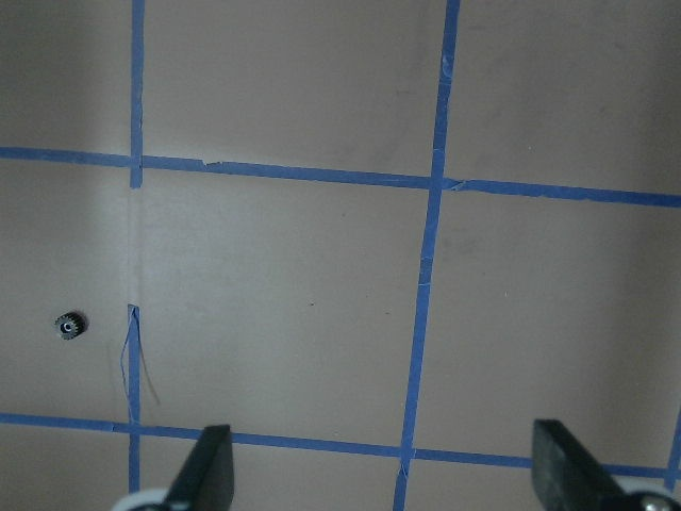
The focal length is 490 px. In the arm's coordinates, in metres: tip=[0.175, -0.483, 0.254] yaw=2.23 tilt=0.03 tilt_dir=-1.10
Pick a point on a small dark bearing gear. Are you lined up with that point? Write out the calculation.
Small dark bearing gear: at (69, 325)
Going straight down, the gripper lands at: (366, 291)
Gap right in the picture ≈ -0.256 m
Gap up in the picture ≈ -0.023 m
Picture right, in the arm's axes = (cos(yaw), sin(yaw)) = (cos(2.23), sin(2.23)) = (-0.612, 0.790)
Picture up, in the arm's axes = (-sin(yaw), cos(yaw)) = (-0.790, -0.612)
Move = gap right × picture right + gap up × picture up = -0.256 × (-0.612, 0.790) + (-0.023) × (-0.790, -0.612) = (0.175, -0.188) m
Goal = tip + move = (0.175, -0.483) + (0.175, -0.188) = (0.350, -0.671) m
Distance to move = √(0.175² + (-0.188)²) = 0.257 m
Lined up (within 0.02 m)? 0.257 ≥ 0.02, so no
